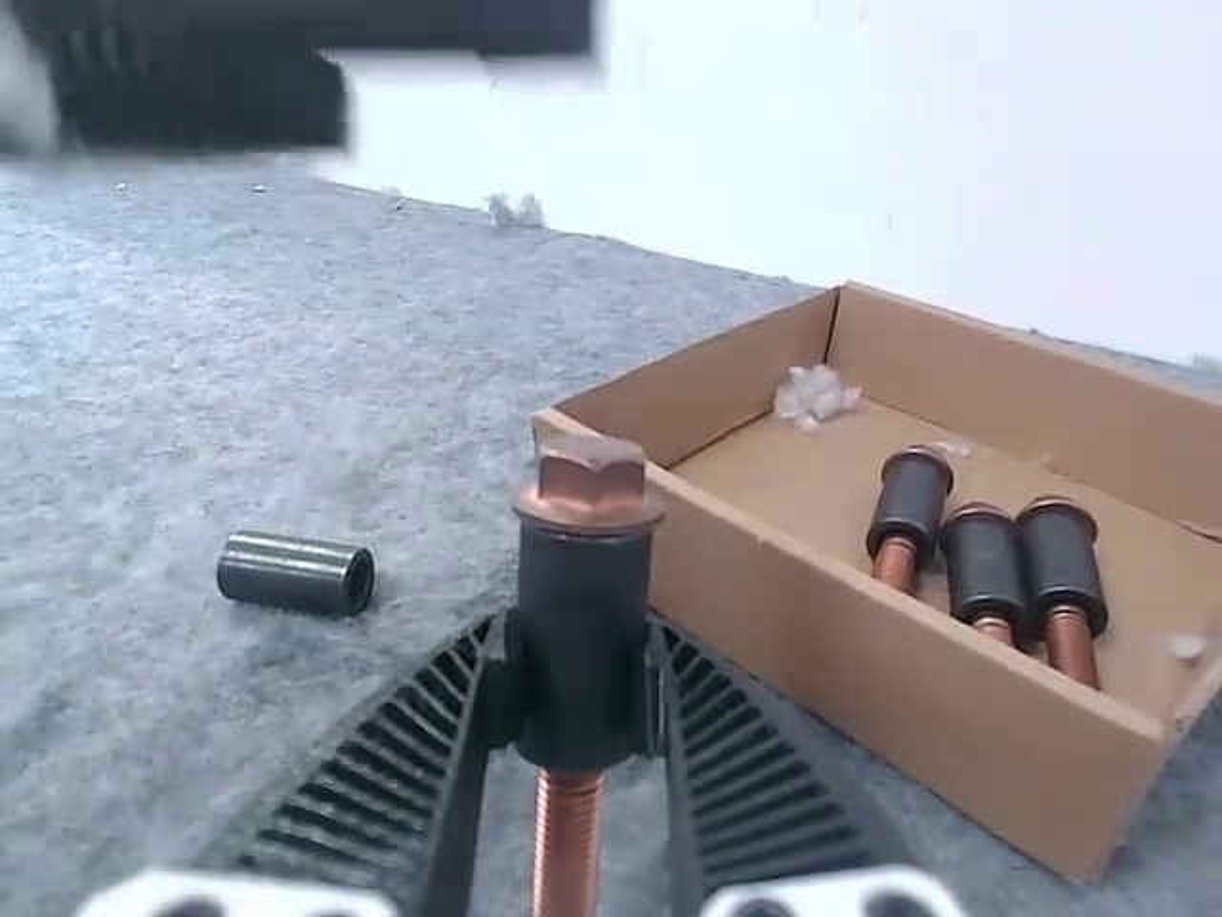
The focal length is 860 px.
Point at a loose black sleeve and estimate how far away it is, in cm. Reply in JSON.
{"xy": [296, 570], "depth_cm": 20.3}
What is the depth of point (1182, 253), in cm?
33.9
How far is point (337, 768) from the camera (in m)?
0.090
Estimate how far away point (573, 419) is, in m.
0.229
